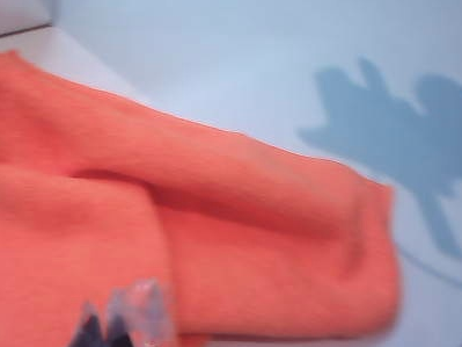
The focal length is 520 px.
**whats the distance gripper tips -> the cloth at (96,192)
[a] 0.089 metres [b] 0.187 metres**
b

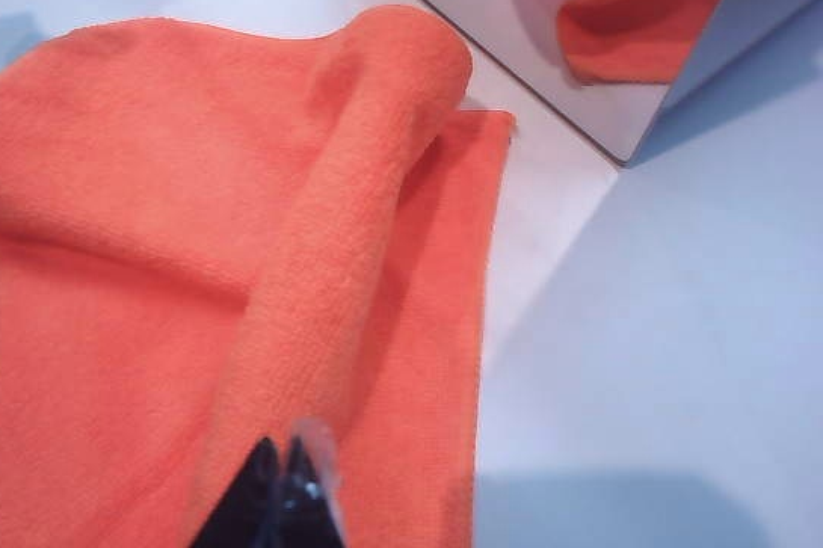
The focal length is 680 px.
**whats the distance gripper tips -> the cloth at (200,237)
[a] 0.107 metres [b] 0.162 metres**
b

